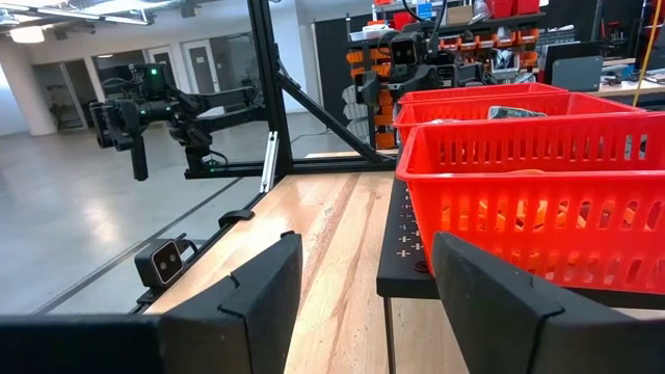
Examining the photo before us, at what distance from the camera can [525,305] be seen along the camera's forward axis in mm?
63

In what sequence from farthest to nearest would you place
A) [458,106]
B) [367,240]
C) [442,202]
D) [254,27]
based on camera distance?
[254,27]
[367,240]
[458,106]
[442,202]

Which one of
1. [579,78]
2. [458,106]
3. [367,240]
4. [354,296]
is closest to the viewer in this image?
[458,106]

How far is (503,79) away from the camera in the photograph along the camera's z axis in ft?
6.831

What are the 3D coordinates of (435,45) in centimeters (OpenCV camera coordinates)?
(18.4, -26.1, 61.6)

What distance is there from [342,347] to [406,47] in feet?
1.562

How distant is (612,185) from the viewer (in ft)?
0.487

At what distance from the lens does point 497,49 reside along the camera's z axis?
212.4 cm

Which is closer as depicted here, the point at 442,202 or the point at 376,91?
the point at 442,202

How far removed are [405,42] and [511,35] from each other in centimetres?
191.3

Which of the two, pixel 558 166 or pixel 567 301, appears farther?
pixel 558 166

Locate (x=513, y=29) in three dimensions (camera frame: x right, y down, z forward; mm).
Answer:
(1102, -978, 2071)

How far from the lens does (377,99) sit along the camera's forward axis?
0.580 metres

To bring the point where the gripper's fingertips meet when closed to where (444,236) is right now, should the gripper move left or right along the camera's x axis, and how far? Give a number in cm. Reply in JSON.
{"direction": "right", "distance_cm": 2.3}

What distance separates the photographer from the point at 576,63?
1888mm

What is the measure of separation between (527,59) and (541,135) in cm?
227.5

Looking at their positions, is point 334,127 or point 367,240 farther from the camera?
point 334,127

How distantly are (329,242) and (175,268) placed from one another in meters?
0.217

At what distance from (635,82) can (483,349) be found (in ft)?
8.702

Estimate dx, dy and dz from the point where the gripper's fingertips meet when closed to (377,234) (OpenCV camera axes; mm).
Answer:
(55, 51, 409)

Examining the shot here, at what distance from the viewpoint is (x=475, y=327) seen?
0.264 feet

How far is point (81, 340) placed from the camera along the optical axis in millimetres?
36

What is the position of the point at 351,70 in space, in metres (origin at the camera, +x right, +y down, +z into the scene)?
(0.155, -1.071, 3.068)

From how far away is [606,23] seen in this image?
11.573 ft

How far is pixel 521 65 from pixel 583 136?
7.345 feet

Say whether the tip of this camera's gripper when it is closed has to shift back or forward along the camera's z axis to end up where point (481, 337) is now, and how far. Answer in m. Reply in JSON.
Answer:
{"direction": "back", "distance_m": 0.031}

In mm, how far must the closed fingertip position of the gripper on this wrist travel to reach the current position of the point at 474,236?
83
